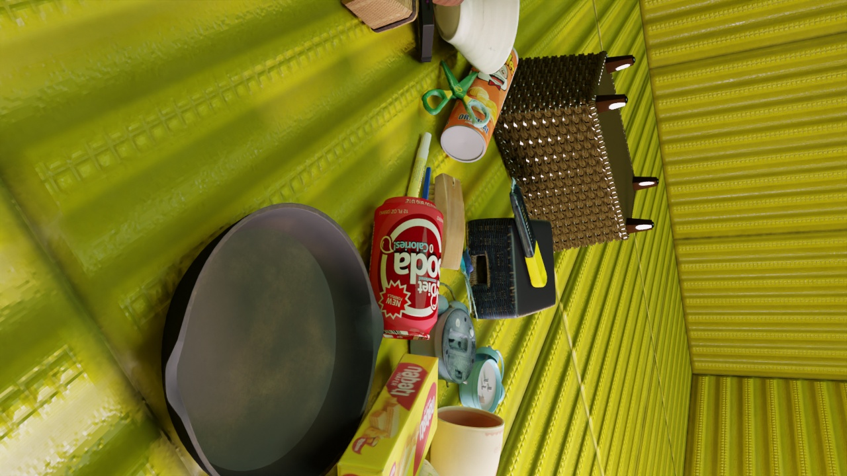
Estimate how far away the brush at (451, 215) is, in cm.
76.0
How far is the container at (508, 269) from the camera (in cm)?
92.3
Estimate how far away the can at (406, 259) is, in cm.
63.9
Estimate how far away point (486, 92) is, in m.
0.829
